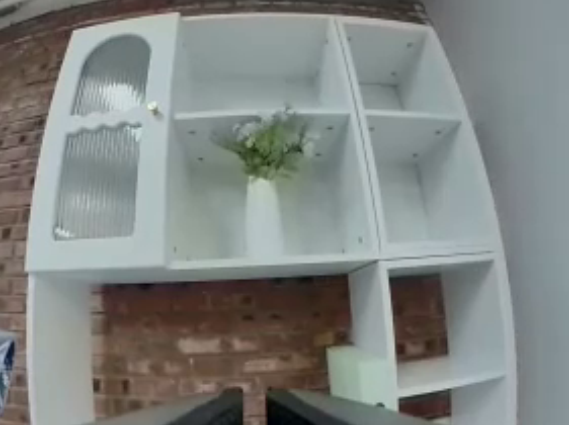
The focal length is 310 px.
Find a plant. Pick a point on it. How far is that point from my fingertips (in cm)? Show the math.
Where the fingertips would meet: pixel (235, 390), depth ≈ 10.7 cm
Plant: pixel (272, 144), depth ≈ 60.2 cm
Forward = object depth − fingertip depth = 60.2 − 10.7 = 49.5 cm
Right of the fingertips ≈ 4.3 cm
Down from the fingertips ≈ -25.9 cm
Distance = √(forward² + right² + down²) = √(49.5² + 4.3² + (-25.9)²) = 56.0 cm
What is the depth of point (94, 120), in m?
0.612
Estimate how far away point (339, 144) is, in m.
0.731
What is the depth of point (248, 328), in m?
0.854
